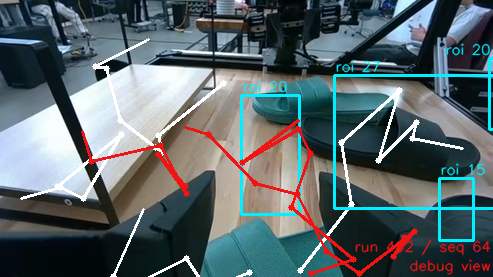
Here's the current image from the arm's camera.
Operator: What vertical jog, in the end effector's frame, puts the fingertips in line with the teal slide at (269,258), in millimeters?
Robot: 84 mm down
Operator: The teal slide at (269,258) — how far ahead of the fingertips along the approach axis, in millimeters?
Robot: 41 mm
